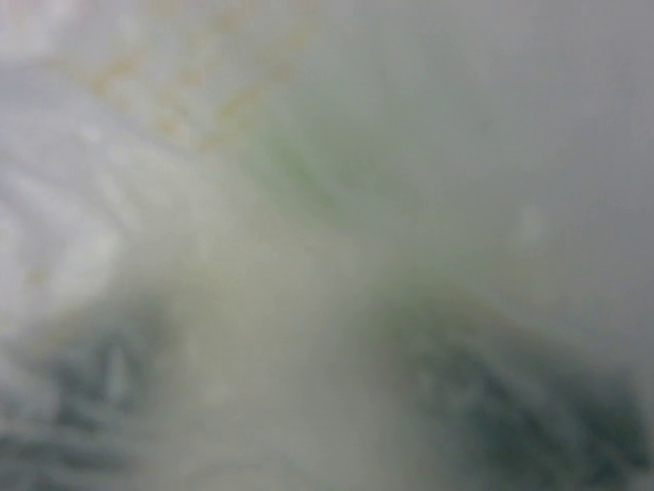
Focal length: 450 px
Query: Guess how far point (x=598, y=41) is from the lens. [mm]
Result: 146 millimeters
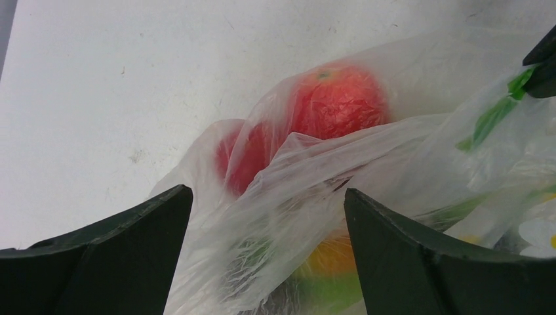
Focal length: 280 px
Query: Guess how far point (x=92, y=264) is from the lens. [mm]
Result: 72 millimeters
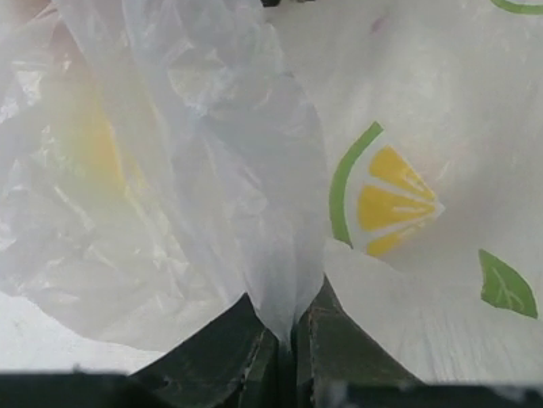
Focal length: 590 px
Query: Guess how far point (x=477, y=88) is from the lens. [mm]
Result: 292 millimeters
